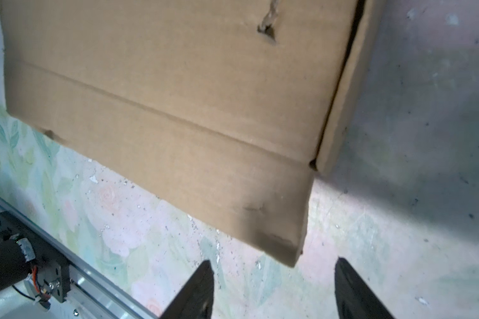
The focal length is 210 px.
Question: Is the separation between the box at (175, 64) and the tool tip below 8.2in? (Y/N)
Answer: Y.

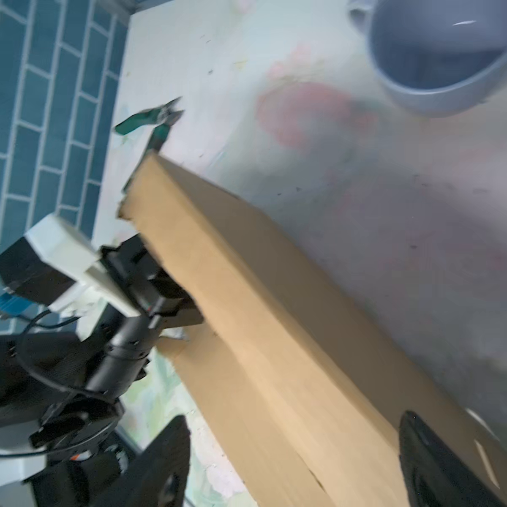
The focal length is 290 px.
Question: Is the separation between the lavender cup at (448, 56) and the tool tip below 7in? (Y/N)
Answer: N.

